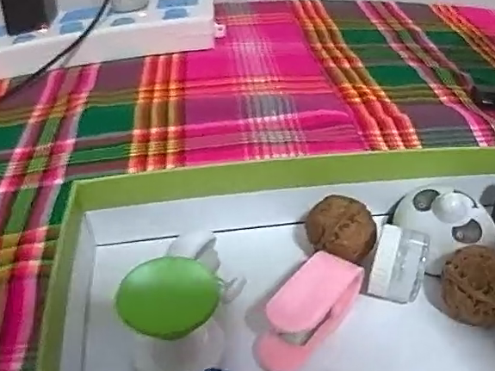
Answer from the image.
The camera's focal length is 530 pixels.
With the power strip as the destination, does the green-topped mushroom toy travel closer to the camera or farther from the camera? Answer: farther
Which direction, right or left, gets the green-topped mushroom toy over to the pink stapler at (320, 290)? Answer: right
The pink stapler is the destination. Which way should the power strip be pushed: left or right? Answer: right
For the pink stapler to reach the power strip, which vertical direction in the image does it need to move? Answer: up
With respect to the picture, does the green-topped mushroom toy head down or up to reach the power strip? Answer: up
Would a robot that picked up the power strip and carried it to the pink stapler need to move it farther from the camera or closer to the camera? Answer: closer
